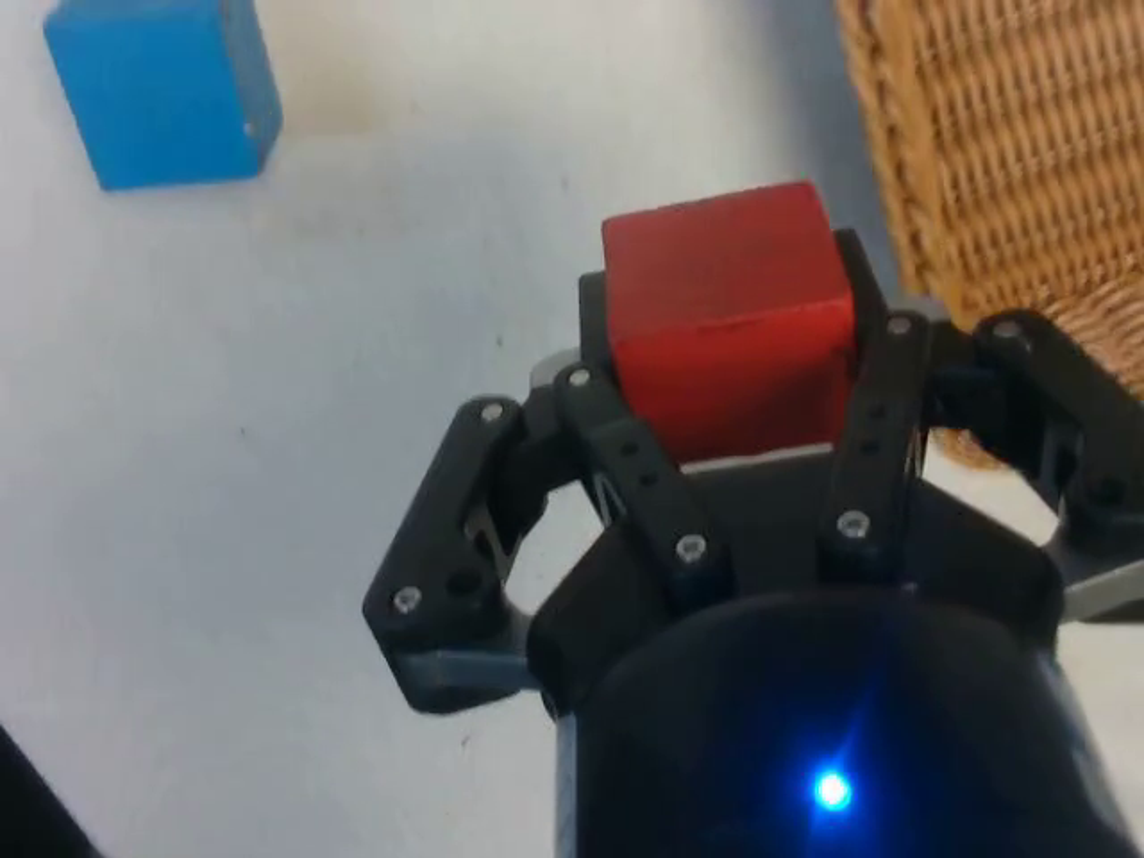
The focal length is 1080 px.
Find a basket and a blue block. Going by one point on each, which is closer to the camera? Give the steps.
Basket: pixel (1003, 106), depth ~ 36.6 cm
Blue block: pixel (168, 79), depth ~ 30.9 cm
Comparison: 30.9 < 36.6
Answer: blue block
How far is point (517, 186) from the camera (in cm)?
38.8
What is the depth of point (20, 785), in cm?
58.1
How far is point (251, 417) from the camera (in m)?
0.44
